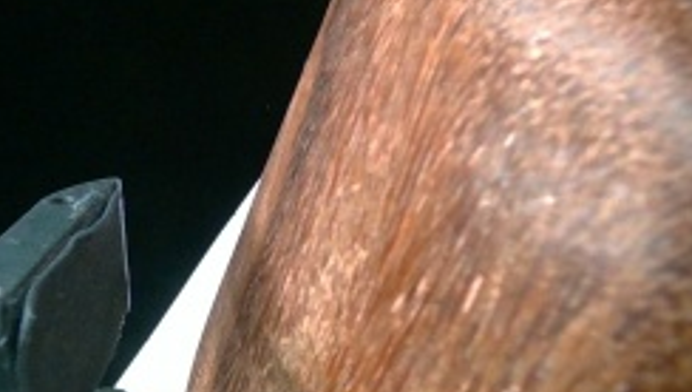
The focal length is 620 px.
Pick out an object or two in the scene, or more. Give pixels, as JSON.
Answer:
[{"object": "hairbrush", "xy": [523, 248]}]

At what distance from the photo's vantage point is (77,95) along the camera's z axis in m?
1.082

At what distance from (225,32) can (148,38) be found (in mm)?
168

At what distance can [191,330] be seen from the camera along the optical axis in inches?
18.82

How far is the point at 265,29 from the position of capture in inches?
51.29

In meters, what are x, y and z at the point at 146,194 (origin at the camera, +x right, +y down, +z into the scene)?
(-0.409, -0.003, 1.232)

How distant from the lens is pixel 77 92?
3.547 ft

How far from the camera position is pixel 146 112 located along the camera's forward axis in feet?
3.861

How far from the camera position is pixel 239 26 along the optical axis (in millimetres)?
1262

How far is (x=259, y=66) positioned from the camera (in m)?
1.323

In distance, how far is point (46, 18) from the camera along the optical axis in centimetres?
100.6

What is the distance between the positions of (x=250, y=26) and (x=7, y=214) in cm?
60.4

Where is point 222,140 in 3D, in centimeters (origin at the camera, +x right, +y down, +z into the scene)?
(-26.8, -12.0, 131.7)
